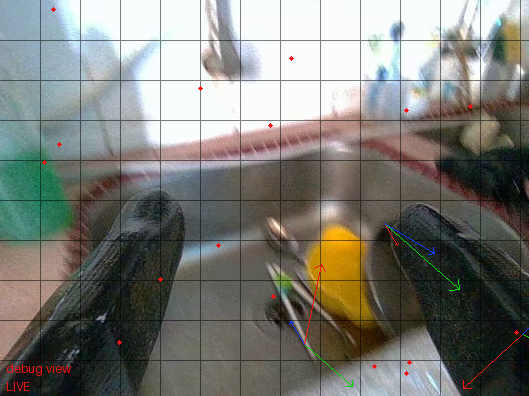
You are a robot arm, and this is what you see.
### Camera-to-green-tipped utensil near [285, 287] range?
17.8 inches

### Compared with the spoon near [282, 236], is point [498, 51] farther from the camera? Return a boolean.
true

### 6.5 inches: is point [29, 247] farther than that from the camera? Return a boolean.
true

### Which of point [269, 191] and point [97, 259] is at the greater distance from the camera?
point [269, 191]

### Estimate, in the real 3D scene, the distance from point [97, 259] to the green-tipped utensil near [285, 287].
16.0 inches

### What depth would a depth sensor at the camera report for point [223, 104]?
19.9 inches

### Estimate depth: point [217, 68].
17.1 inches

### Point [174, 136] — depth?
19.4 inches

